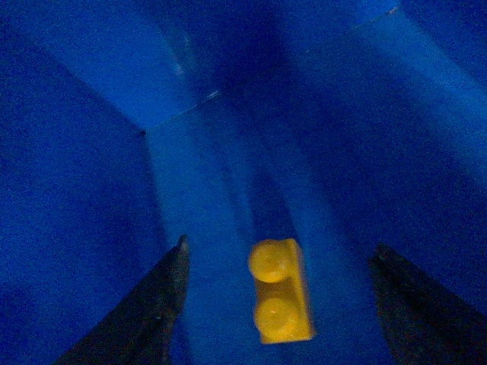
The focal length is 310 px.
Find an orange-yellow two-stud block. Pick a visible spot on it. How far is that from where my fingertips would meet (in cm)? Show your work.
Where the fingertips would meet: pixel (279, 259), depth ≈ 10.0 cm
Orange-yellow two-stud block: pixel (280, 290), depth ≈ 19.6 cm
Forward = object depth − fingertip depth = 19.6 − 10.0 = 9.6 cm
Right of the fingertips ≈ 0.9 cm
Down from the fingertips ≈ 4.2 cm
Straight-line distance = √(forward² + right² + down²) = √(9.6² + 0.9² + 4.2²) = 10.5 cm
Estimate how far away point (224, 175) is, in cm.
29.8
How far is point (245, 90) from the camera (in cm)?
32.9
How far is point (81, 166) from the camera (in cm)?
24.9
